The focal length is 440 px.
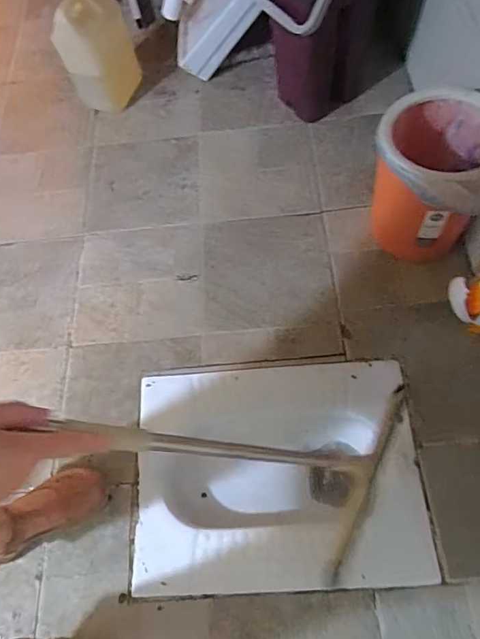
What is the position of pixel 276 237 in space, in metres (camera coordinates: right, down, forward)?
(0.089, -0.195, 1.054)

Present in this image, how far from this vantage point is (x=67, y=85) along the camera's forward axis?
1300 millimetres

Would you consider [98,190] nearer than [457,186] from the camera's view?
No

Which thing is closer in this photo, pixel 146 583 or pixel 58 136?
pixel 146 583

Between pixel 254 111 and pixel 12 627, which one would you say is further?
pixel 254 111

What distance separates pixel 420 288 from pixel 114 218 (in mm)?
755

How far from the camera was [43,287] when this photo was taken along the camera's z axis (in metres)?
1.060

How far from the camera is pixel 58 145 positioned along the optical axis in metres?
1.227

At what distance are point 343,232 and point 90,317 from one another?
618 millimetres

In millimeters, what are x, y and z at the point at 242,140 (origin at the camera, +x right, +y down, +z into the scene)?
(8, -480, 1186)

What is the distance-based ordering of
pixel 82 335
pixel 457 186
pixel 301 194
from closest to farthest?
pixel 457 186, pixel 82 335, pixel 301 194

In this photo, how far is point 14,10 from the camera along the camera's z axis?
1468mm

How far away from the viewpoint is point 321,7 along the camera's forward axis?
898 millimetres

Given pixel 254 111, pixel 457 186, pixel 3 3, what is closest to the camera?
pixel 457 186

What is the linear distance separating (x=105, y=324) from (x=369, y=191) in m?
0.694

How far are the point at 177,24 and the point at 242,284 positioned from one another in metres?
0.783

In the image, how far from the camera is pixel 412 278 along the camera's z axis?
3.111 ft

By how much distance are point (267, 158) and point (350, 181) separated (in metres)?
0.227

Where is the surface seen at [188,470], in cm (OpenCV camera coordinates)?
(-10.4, 30.6, 90.1)

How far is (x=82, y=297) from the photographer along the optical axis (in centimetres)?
104.7

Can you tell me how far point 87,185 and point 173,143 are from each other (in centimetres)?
25.6

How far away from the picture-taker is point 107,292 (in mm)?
1043

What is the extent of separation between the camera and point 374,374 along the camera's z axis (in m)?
0.875
